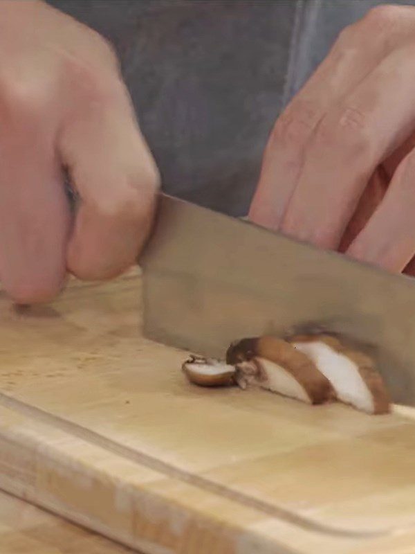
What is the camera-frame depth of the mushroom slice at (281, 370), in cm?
79.2
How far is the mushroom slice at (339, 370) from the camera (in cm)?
79.0
